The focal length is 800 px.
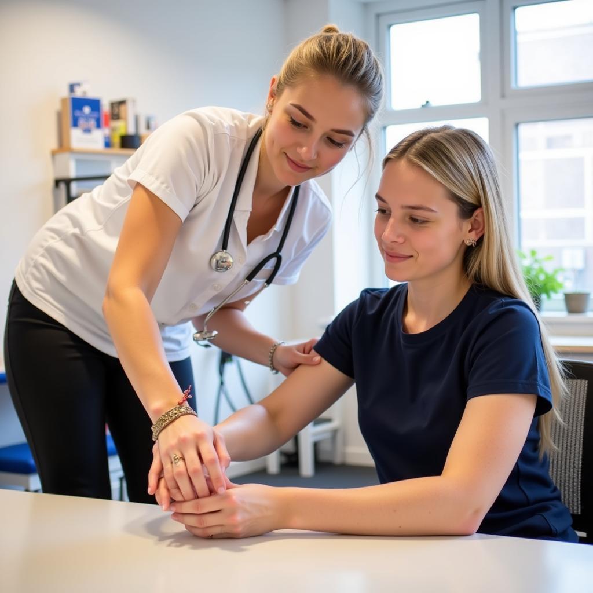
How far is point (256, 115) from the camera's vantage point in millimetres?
1697

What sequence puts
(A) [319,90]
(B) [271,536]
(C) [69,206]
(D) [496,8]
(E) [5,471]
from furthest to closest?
(D) [496,8] → (E) [5,471] → (C) [69,206] → (A) [319,90] → (B) [271,536]

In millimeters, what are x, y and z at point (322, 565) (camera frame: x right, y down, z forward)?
(32, 331, 981)

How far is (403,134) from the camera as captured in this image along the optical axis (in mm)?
5039

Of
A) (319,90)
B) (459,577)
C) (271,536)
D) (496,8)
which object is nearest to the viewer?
(459,577)

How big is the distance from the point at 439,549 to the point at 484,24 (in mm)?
4200

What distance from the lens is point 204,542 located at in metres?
1.11

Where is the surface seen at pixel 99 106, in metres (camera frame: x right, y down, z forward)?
(-0.89, -0.85, 3.60)

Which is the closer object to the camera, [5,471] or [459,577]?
[459,577]

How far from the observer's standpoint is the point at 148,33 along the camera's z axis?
4.05m

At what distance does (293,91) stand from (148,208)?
0.36 meters

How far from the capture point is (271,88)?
1619 mm

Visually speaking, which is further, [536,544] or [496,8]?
[496,8]

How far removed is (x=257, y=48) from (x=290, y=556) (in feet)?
13.5

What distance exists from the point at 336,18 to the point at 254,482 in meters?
2.73

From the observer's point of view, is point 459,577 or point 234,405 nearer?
point 459,577

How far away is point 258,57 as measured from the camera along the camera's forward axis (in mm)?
4734

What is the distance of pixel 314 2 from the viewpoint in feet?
15.5

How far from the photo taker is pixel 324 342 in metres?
1.70

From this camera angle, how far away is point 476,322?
1.40m

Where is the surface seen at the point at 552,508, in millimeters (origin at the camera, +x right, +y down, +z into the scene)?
(440, 364, 1372)

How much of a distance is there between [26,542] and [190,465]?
0.80ft

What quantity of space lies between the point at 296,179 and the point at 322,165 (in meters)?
0.06
